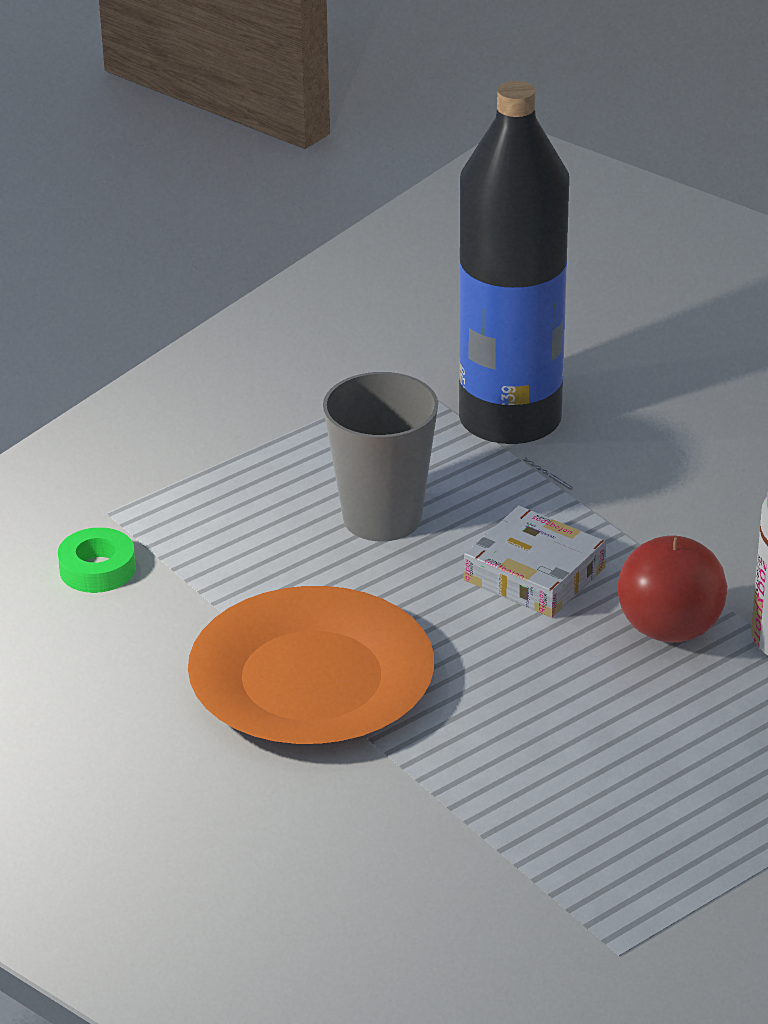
Estimate the true distance between the bottle seen at column 512, row 276 and the plate seen at column 311, row 664. Use centimeters. Roughly is fine. Number only.
Answer:
37
Estimate the true distance between the box seen at column 534, row 561 and point column 490, row 390. Use centimeters. Roughly is fine. Number only.
Answer:
20
Estimate the true distance between point column 339, row 506 and point column 476, row 122. Use centimeters. Roughly is fine. Number only.
Answer:
224
